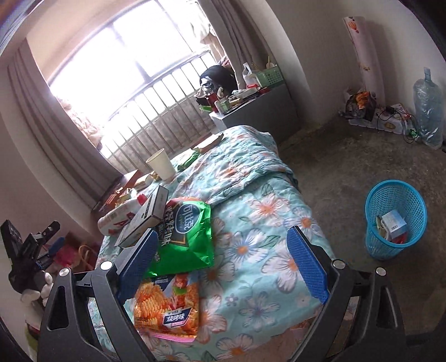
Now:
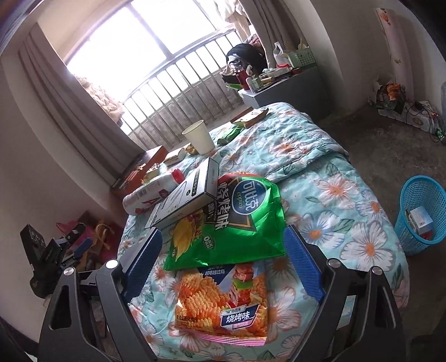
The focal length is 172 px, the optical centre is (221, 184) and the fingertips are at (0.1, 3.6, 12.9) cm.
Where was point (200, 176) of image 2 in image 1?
[151, 202]
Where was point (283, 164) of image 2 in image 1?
[223, 187]
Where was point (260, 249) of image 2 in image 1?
[192, 262]
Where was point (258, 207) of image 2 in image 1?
[192, 227]
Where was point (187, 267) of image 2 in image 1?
[143, 277]
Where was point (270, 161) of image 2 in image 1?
[214, 185]
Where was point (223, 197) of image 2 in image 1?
[169, 219]
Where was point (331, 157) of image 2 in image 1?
[268, 178]
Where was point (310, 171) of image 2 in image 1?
[247, 192]
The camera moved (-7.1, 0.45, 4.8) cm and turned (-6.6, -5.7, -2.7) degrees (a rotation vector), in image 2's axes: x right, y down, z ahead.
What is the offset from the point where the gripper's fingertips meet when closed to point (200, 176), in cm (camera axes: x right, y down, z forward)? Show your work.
In image 1: (151, 202)
Lens distortion: too large to triangulate
Depth by eye ≈ 28.6 cm
Right of the camera = (x − centre x) × depth / focal length = (200 − 221) × 28.6 / 172 = -3.5 cm
Down from the camera = (y − centre y) × depth / focal length = (176 − 184) × 28.6 / 172 = -1.3 cm
From the fingertips = (right, down, depth) − fingertips = (-3.5, -1.3, 28.6) − (0.1, 3.6, 12.9) = (-3.6, -4.9, 15.7) cm
Between the fingers? no
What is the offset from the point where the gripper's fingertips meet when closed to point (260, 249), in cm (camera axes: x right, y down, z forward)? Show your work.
In image 1: (192, 262)
Lens distortion: too large to triangulate
Depth by eye ≈ 19.2 cm
Right of the camera ≈ 4.8 cm
Down from the camera ≈ 7.9 cm
From the fingertips = (right, down, depth) − fingertips = (4.8, 7.9, 19.2) − (0.1, 3.6, 12.9) = (4.7, 4.3, 6.3) cm
Between the fingers? no
